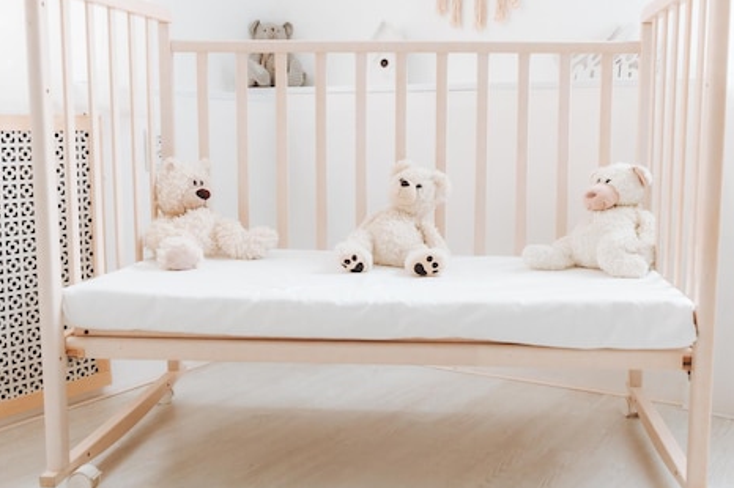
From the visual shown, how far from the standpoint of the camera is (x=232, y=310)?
1.41 meters

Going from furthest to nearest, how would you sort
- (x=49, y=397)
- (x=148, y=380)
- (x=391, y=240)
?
(x=148, y=380) → (x=391, y=240) → (x=49, y=397)

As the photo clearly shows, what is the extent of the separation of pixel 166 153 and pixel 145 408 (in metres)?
0.60

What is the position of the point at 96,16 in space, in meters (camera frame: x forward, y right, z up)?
(1.92, -0.63, 0.54)

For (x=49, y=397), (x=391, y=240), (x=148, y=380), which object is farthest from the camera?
(x=148, y=380)

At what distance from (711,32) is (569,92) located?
22.6 inches

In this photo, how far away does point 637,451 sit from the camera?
1692 mm

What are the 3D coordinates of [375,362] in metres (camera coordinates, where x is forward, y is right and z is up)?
(1.41, 0.02, -0.20)

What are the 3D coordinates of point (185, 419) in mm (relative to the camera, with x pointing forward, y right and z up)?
(1901, -416, -402)

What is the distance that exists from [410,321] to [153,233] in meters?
0.69

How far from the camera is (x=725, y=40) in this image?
128 cm

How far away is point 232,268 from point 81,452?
0.44 m

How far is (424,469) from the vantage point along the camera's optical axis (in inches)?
63.7

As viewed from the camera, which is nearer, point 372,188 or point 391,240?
point 391,240

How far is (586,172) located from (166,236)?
1020 mm

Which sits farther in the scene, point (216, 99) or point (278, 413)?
point (216, 99)

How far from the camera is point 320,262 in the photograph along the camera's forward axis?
5.79ft

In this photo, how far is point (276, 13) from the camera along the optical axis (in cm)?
267

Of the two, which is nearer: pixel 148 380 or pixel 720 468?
pixel 720 468

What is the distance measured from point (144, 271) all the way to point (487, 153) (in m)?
0.94

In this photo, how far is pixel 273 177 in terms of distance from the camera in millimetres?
2529

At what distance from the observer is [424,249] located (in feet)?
5.37

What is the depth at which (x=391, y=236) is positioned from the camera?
174 centimetres
